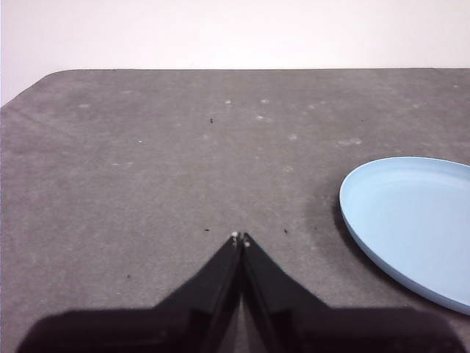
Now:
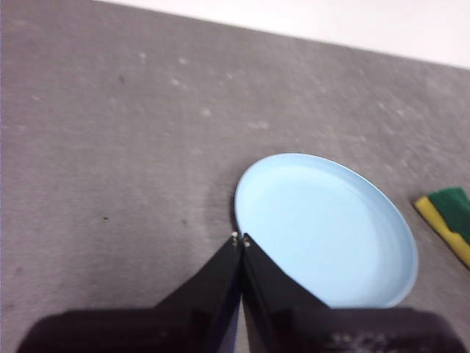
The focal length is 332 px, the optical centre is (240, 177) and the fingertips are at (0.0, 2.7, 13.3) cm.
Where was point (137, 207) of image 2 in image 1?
[236, 219]
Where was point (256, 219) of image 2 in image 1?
[367, 225]
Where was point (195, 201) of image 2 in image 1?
[294, 212]
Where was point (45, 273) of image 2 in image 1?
[152, 279]
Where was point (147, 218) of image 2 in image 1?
[247, 229]
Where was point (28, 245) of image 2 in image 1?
[137, 255]
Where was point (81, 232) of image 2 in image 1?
[184, 242]
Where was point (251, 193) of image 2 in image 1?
[356, 200]
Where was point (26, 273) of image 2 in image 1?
[135, 279]
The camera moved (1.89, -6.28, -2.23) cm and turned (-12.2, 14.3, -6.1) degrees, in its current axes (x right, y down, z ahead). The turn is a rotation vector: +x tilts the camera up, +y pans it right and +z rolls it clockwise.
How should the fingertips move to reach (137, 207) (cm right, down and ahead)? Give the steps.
Same point in image 1: (236, 219)
Lens distortion: small
Corrected for the turn = (236, 219) rotated by (12.2, -14.3, 6.1) degrees = (150, 143)
Shift in y = 143 - 207 = -64 px
Pixels from centre = 143 - 177 = -34 px
Depth = (focal length × move down - pixels from centre × move ahead) / shift = (332 × (-6.28) - (-34) × (-2.23)) / (-64) = (-2084.96 - 75.82) / (-64) = -2160.78 / (-64) = 33.8 cm
Right of the camera = (x - centre x) × depth / focal length = (137 - 240) × 33.8 / 332 = -10.5 cm
Down from the camera = (y - centre y) × depth / focal length = (207 - 177) × 33.8 / 332 = 3.1 cm
From the fingertips = (right, down, depth) - fingertips = (-10.5, 3.1, 33.8) - (0.0, 2.7, 13.3) = (-10.5, 0.4, 20.5) cm
Between the fingers? no
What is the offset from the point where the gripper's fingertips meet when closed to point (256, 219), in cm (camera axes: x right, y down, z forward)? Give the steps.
Same point in image 1: (367, 225)
Lens distortion: small
Corrected for the turn = (367, 225) rotated by (12.2, -14.3, 6.1) degrees = (276, 161)
Shift in y = 161 - 219 = -58 px
Pixels from centre = 161 - 177 = -16 px
Depth = (focal length × move down - pixels from centre × move ahead) / shift = (332 × (-6.28) - (-16) × (-2.23)) / (-58) = (-2084.96 - 35.68) / (-58) = -2120.64 / (-58) = 36.6 cm
Right of the camera = (x - centre x) × depth / focal length = (256 - 240) × 36.6 / 332 = 1.8 cm
Down from the camera = (y - centre y) × depth / focal length = (219 - 177) × 36.6 / 332 = 4.6 cm
From the fingertips = (right, down, depth) - fingertips = (1.8, 4.6, 36.6) - (0.0, 2.7, 13.3) = (1.8, 1.9, 23.3) cm
Between the fingers? no
